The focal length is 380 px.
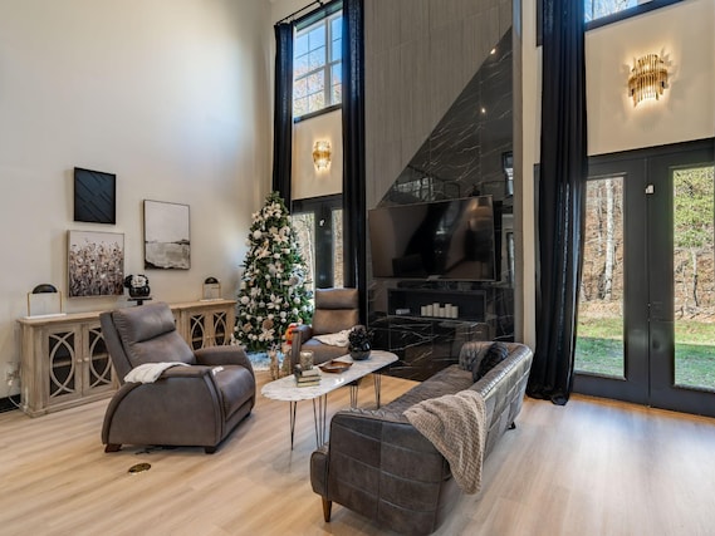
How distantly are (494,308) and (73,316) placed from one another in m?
4.49

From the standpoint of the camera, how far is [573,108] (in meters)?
3.81

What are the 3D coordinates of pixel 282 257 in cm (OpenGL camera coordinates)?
(-114, 15, -589)

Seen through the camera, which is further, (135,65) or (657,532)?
(135,65)

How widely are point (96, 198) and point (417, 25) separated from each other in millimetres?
4508

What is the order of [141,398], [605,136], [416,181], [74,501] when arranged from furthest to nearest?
[416,181] > [605,136] > [141,398] > [74,501]

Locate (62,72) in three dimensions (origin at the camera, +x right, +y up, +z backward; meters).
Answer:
(-3.34, 2.22, -4.48)

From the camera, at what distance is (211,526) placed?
7.00 ft

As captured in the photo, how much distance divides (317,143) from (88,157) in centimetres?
305

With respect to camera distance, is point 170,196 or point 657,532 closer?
point 657,532

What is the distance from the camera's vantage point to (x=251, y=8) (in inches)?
262

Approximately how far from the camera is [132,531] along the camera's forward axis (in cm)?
212

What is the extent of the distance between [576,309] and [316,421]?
2758mm

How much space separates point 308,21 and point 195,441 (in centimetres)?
650

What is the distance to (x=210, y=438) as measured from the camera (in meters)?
2.90

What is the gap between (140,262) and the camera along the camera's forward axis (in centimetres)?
521

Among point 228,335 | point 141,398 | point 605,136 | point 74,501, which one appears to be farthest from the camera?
point 228,335

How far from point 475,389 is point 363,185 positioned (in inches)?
156

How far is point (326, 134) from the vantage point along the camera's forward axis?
6.18 metres

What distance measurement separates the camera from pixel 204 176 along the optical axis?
5.97 meters

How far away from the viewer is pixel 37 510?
7.68 feet

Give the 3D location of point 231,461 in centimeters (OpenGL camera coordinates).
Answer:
(-91, -141, -283)

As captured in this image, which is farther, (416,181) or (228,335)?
(228,335)
